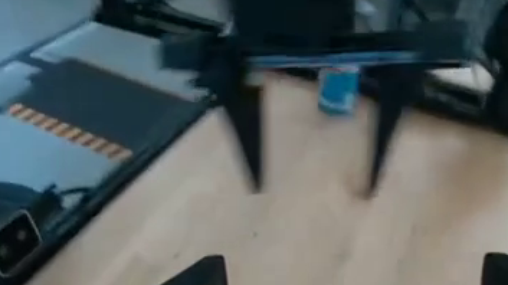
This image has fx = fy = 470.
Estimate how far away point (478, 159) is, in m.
0.56
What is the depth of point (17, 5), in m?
2.59
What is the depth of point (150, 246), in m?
0.42
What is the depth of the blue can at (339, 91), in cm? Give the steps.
Actual size ≈ 4.7 cm
Edge pixels: (320, 91), (357, 91)
Size in pixels = 357 - 320 = 37 px
Distance from the camera = focal length * actual size / size in pixels = 470 * 4.7 / 37 = 59.7 cm
